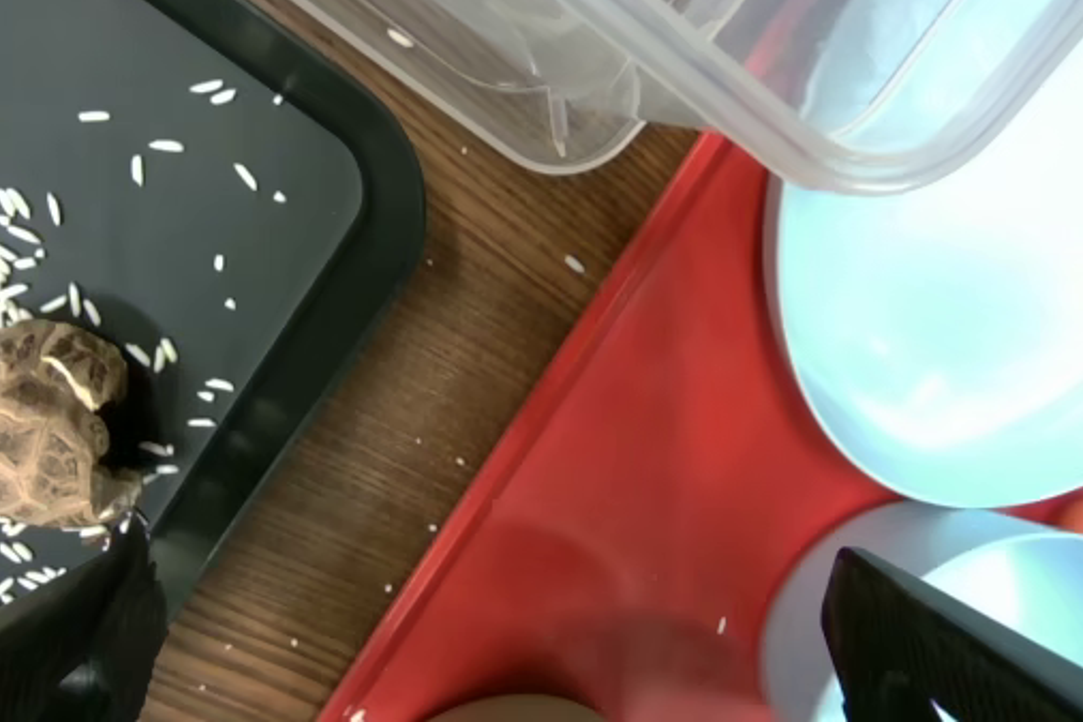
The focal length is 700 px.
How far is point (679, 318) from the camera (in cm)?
19.8
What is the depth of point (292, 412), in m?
0.182
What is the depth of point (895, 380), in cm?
21.4
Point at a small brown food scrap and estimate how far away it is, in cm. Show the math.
Position in the image: (22, 423)
Edges: (17, 323), (44, 525)
Size in the image = √((44 - 17)² + (525 - 323)²) = 204 px
Real size ≈ 4.4 cm
Depth = focal length · real size / size in the image = 700 · 4.4 / 204 = 15.1 cm
